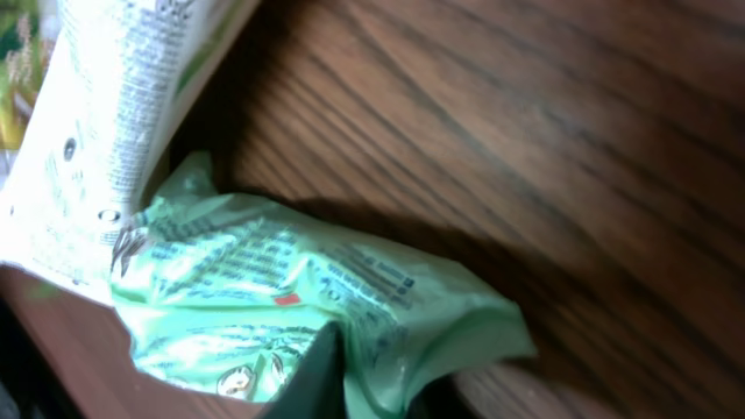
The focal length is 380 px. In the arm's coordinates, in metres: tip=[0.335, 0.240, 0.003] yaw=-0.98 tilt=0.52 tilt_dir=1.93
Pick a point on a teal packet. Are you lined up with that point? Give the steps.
Teal packet: pixel (239, 274)
Going straight down, the gripper lands at: (393, 317)
Offset right in the image ≈ -0.032 m
Offset up in the image ≈ 0.017 m
Image right, in the arm's axes = (cos(yaw), sin(yaw)) = (cos(-0.98), sin(-0.98)) = (0.557, -0.830)
Image up, in the arm's axes = (-sin(yaw), cos(yaw)) = (0.830, 0.557)
Move = offset right × image right + offset up × image up = -0.032 × (0.557, -0.830) + 0.017 × (0.830, 0.557) = (-0.004, 0.036) m
Goal = tip + move = (0.335, 0.240) + (-0.004, 0.036) = (0.331, 0.276) m
Length of the move = √((-0.004)² + 0.036²) = 0.036 m
Lined up (within 0.02 m)? 0.036 ≥ 0.02, so no
